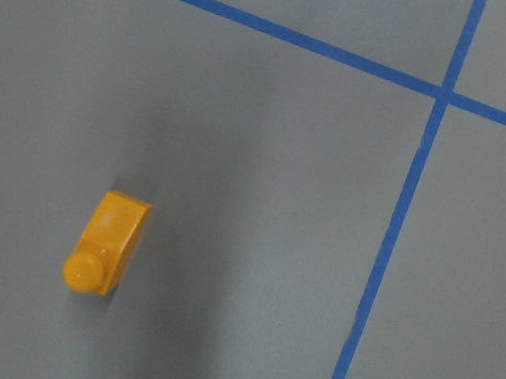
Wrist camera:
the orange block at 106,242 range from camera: 35 centimeters
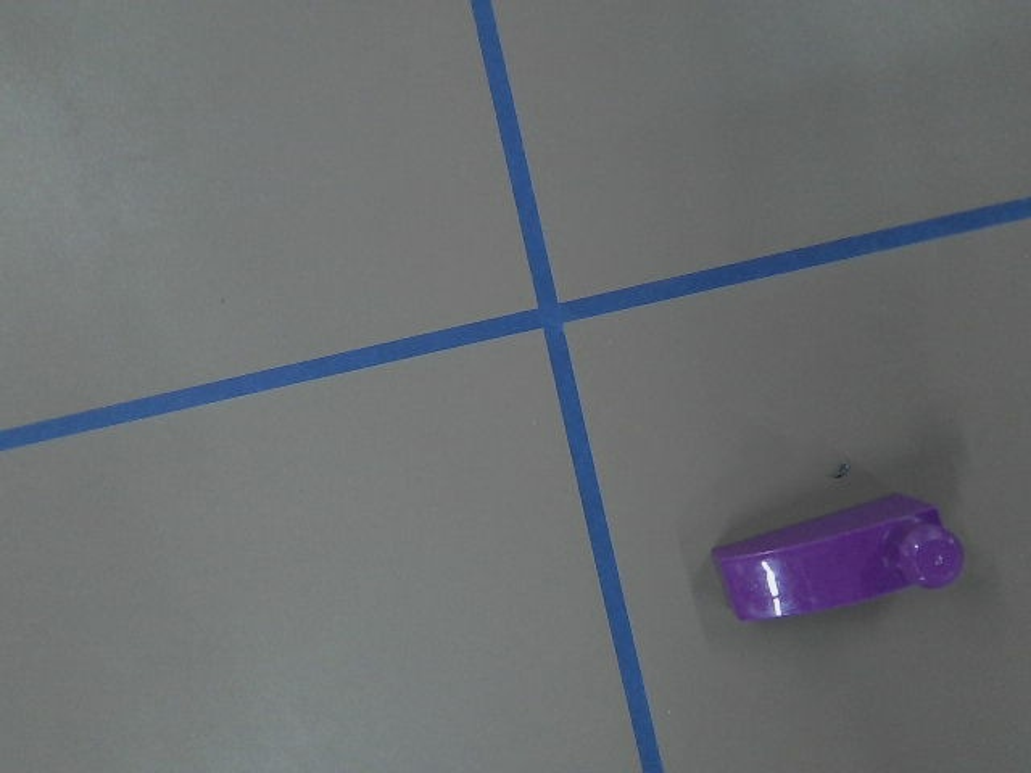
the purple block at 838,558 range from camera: 34 centimeters
